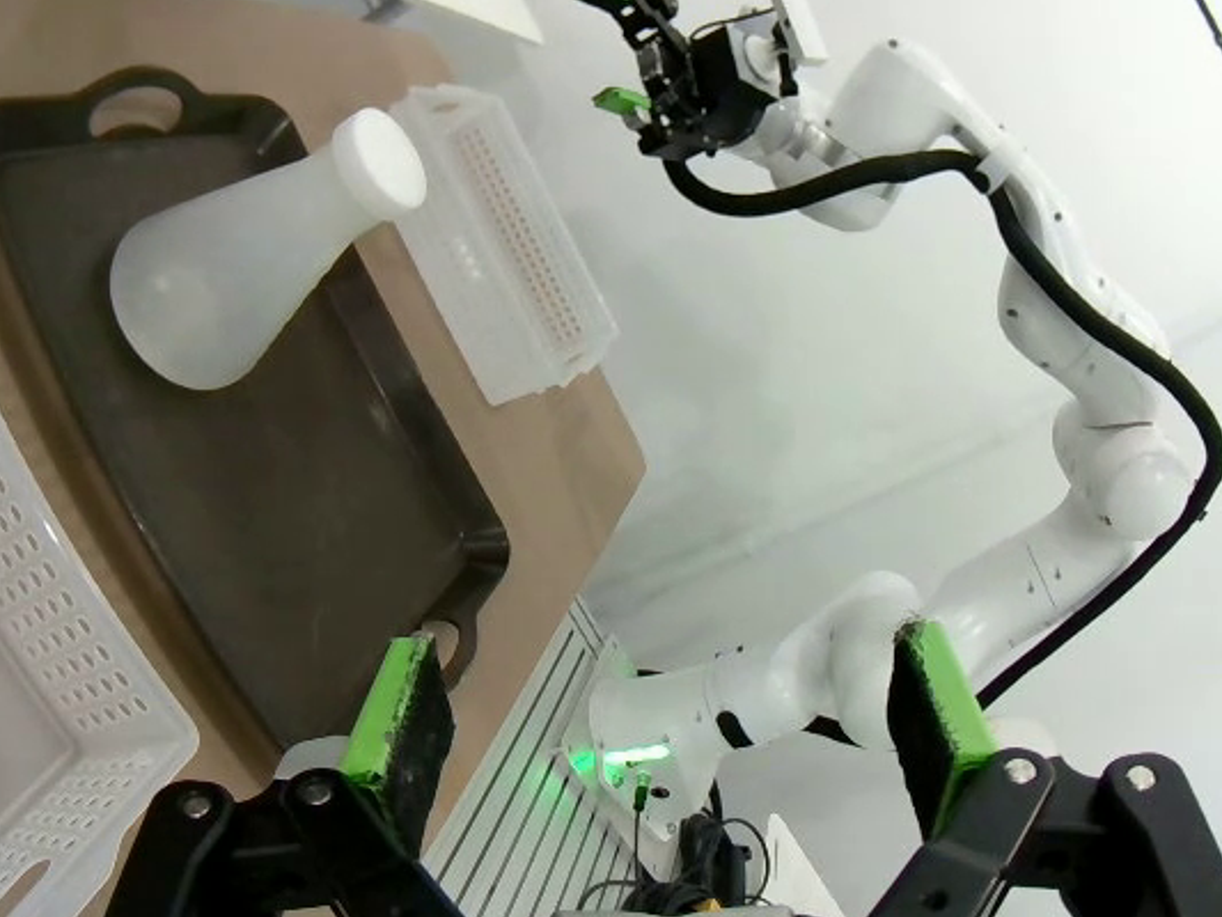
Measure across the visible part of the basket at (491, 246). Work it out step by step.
True size ~ 28.6 cm
Edges: (411, 90), (562, 384)
Size in the image = sqrt((562 - 411)**2 + (384 - 90)**2) = 331 px
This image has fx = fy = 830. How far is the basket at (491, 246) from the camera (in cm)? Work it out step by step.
Depth = focal length * true size / size in the image = 830 * 28.6 / 331 = 71.7 cm
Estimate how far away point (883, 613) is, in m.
0.883
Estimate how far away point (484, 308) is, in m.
0.691
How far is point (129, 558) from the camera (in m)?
0.334
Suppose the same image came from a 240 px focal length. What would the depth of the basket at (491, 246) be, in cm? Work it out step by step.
Depth = focal length * true size / size in the image = 240 * 28.6 / 331 = 20.7 cm
